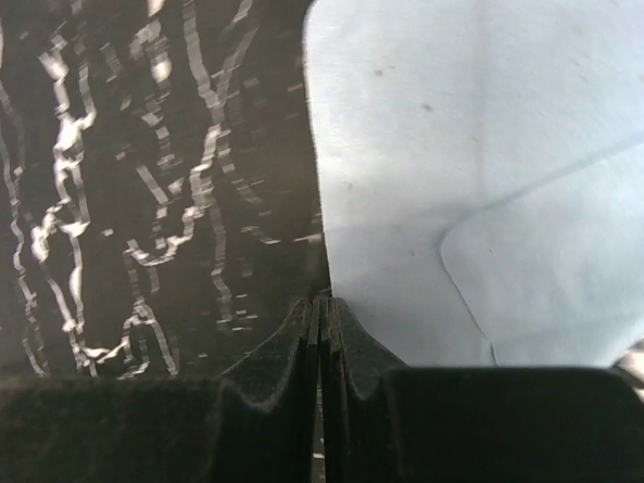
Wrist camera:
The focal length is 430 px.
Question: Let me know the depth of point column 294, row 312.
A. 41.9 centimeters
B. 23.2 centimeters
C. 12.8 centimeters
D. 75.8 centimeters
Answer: C

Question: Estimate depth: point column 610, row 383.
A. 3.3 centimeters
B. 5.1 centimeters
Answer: A

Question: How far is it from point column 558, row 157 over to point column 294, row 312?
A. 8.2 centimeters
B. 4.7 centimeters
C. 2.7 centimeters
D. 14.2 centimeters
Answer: A

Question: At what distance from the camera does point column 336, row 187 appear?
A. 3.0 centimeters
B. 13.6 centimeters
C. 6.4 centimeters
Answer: B

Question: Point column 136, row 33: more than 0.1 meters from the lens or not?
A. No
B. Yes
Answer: B

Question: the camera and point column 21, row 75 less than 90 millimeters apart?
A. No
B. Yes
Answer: A

